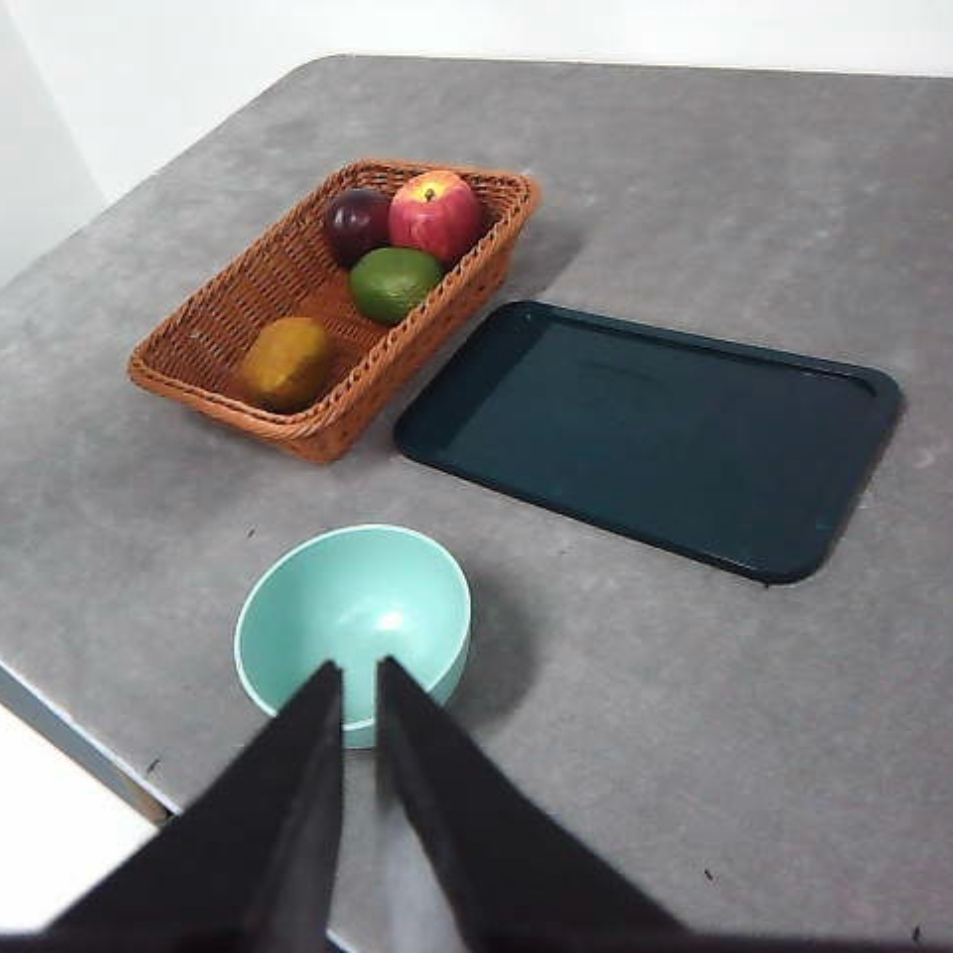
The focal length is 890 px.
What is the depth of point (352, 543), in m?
0.473
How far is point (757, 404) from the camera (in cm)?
53.2
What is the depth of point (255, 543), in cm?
56.9
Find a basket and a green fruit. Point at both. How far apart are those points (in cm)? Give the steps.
Basket: at (191, 352), depth ≈ 66.9 cm
Green fruit: at (394, 284), depth ≈ 63.0 cm
Difference in the image plane ≈ 15.6 cm
Depth difference = 66.9 - 63.0 = 3.9 cm
Total distance = sqrt(difference in the image plane^2 + depth difference^2) = sqrt(15.6^2 + 3.9^2) = 16.1 cm
